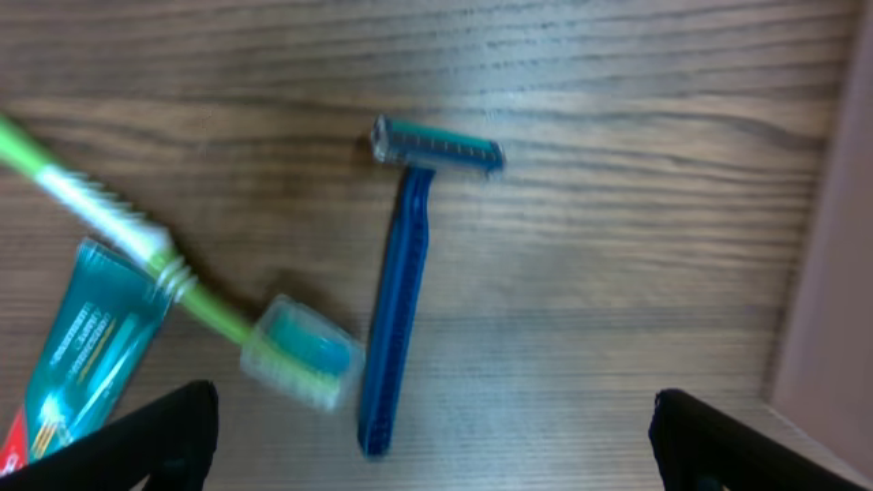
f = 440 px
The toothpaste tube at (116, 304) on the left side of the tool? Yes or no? yes
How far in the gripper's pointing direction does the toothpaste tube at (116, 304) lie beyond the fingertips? 4.3 cm
